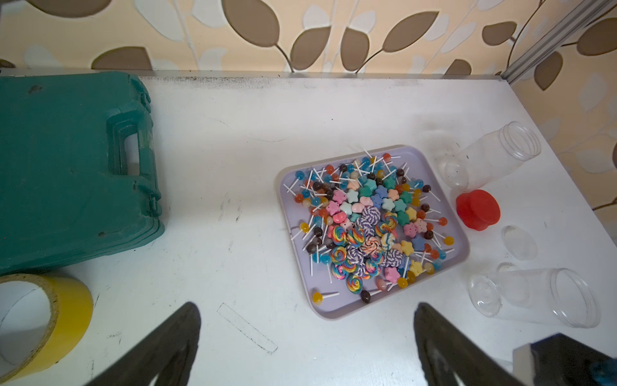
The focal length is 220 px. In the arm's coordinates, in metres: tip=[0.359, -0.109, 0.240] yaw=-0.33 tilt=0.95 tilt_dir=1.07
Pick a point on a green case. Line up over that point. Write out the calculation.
Green case: at (78, 211)
Spot straight below the gripper: (270, 310)
Gap right in the picture ≈ -0.225 m
Gap up in the picture ≈ 0.095 m
Picture right, in the arm's axes = (cos(yaw), sin(yaw)) = (cos(-0.33), sin(-0.33)) = (0.946, -0.324)
Picture up, in the arm's axes = (-sin(yaw), cos(yaw)) = (0.324, 0.946)
Move = gap right * picture right + gap up * picture up = -0.225 * (0.946, -0.324) + 0.095 * (0.324, 0.946) = (-0.182, 0.163) m
New position = tip + move = (0.359, -0.109) + (-0.182, 0.163) = (0.177, 0.054) m
Distance to move = sqrt((-0.182)^2 + 0.163^2) = 0.244 m
Lined up to begin with (within 0.02 m)? 0.244 >= 0.02, so no
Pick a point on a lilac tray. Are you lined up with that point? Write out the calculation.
Lilac tray: at (339, 306)
Spot straight below the gripper: (270, 310)
Gap right in the picture ≈ 0.099 m
Gap up in the picture ≈ 0.004 m
Picture right, in the arm's axes = (cos(yaw), sin(yaw)) = (cos(-0.33), sin(-0.33)) = (0.946, -0.324)
Picture up, in the arm's axes = (-sin(yaw), cos(yaw)) = (0.324, 0.946)
Move = gap right * picture right + gap up * picture up = 0.099 * (0.946, -0.324) + 0.004 * (0.324, 0.946) = (0.095, -0.028) m
New position = tip + move = (0.359, -0.109) + (0.095, -0.028) = (0.454, -0.137) m
Distance to move = sqrt(0.095^2 + (-0.028)^2) = 0.099 m
Lined up (within 0.02 m)? 0.099 >= 0.02, so no
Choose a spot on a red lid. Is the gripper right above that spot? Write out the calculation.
Red lid: at (478, 211)
Spot straight below the gripper: (270, 310)
Gap right in the picture ≈ 0.368 m
Gap up in the picture ≈ 0.150 m
Picture right, in the arm's axes = (cos(yaw), sin(yaw)) = (cos(-0.33), sin(-0.33)) = (0.946, -0.324)
Picture up, in the arm's axes = (-sin(yaw), cos(yaw)) = (0.324, 0.946)
Move = gap right * picture right + gap up * picture up = 0.368 * (0.946, -0.324) + 0.150 * (0.324, 0.946) = (0.397, 0.023) m
New position = tip + move = (0.359, -0.109) + (0.397, 0.023) = (0.756, -0.086) m
Distance to move = sqrt(0.397^2 + 0.023^2) = 0.398 m
Lined up (within 0.02 m)? 0.398 >= 0.02, so no
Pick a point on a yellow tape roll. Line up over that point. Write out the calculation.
Yellow tape roll: at (69, 296)
Spot straight below the gripper: (270, 310)
Gap right in the picture ≈ -0.217 m
Gap up in the picture ≈ 0.014 m
Picture right, in the arm's axes = (cos(yaw), sin(yaw)) = (cos(-0.33), sin(-0.33)) = (0.946, -0.324)
Picture up, in the arm's axes = (-sin(yaw), cos(yaw)) = (0.324, 0.946)
Move = gap right * picture right + gap up * picture up = -0.217 * (0.946, -0.324) + 0.014 * (0.324, 0.946) = (-0.201, 0.084) m
New position = tip + move = (0.359, -0.109) + (-0.201, 0.084) = (0.158, -0.025) m
Distance to move = sqrt((-0.201)^2 + 0.084^2) = 0.218 m
Lined up to begin with (within 0.02 m)? 0.218 >= 0.02, so no
